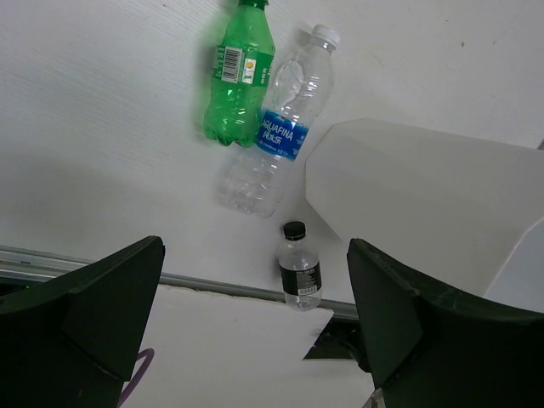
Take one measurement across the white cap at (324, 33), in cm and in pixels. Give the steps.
True size ~ 3.1 cm
Edge pixels: (313, 28), (339, 41)
Size in the image = sqrt((339 - 313)**2 + (41 - 28)**2) = 29 px
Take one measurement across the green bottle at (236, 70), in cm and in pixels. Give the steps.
True size ~ 5.4 cm
Edge pixels: (214, 66), (268, 77)
Size in the image = sqrt((268 - 214)**2 + (77 - 66)**2) = 55 px
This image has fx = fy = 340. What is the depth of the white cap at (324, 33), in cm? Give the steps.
Distance from the camera = focal length * true size / size in the image = 340 * 3.1 / 29 = 36.3 cm
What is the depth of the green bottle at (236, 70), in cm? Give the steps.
Distance from the camera = focal length * true size / size in the image = 340 * 5.4 / 55 = 33.4 cm
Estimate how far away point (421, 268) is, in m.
0.283
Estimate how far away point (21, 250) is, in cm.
36.4
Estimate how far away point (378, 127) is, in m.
0.424
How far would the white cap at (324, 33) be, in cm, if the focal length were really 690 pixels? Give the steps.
Distance from the camera = focal length * true size / size in the image = 690 * 3.1 / 29 = 73.8 cm
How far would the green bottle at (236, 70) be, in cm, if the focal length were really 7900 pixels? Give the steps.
Distance from the camera = focal length * true size / size in the image = 7900 * 5.4 / 55 = 775.6 cm
